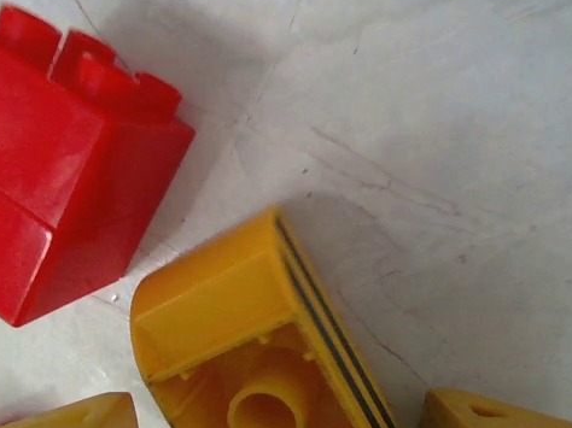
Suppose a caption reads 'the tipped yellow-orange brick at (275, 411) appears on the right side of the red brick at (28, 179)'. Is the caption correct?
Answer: yes
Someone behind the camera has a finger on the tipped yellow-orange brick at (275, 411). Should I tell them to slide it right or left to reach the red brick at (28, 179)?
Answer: left
